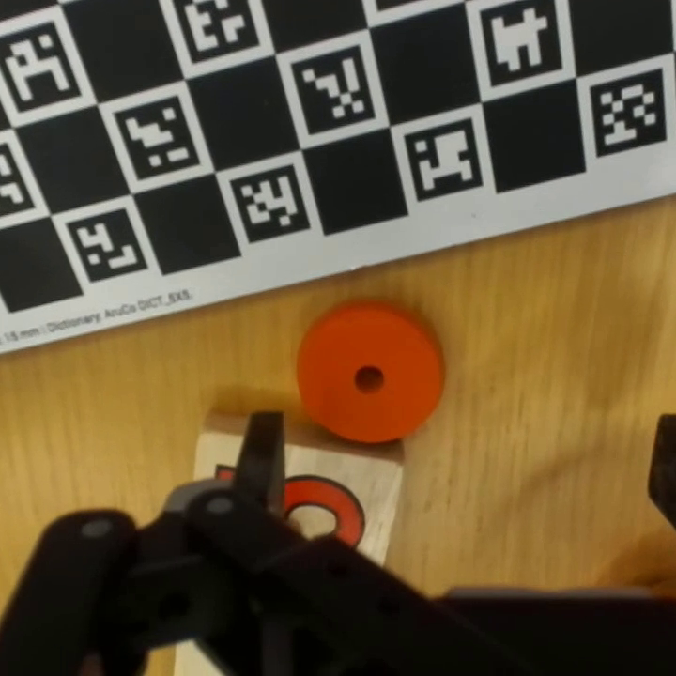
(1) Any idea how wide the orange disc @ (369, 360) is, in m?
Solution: 0.035 meters
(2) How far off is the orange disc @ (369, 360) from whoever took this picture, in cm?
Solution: 16.6 centimeters
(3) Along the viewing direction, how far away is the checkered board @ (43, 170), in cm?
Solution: 15.4 centimeters
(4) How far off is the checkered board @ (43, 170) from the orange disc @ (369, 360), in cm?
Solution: 8.6 centimeters
